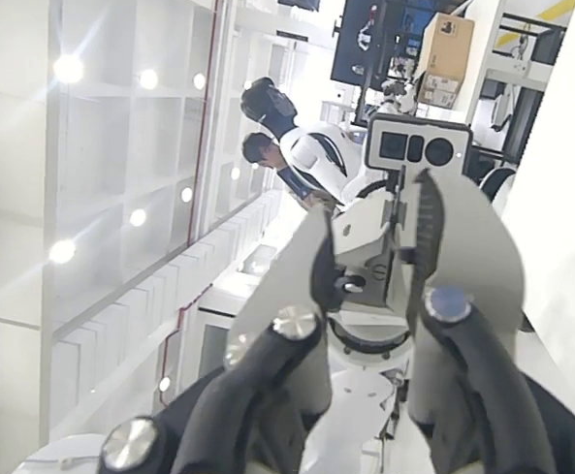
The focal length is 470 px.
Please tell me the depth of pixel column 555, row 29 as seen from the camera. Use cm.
Approx. 187.9 cm.
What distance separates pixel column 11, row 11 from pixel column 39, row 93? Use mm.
Approx. 534 mm.
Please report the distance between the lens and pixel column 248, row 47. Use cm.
Approx. 570.4 cm.
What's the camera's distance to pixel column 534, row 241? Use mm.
Approx. 455 mm.
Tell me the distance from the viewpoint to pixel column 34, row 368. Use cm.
Approx. 396.1 cm.
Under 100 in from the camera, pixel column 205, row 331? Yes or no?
No.
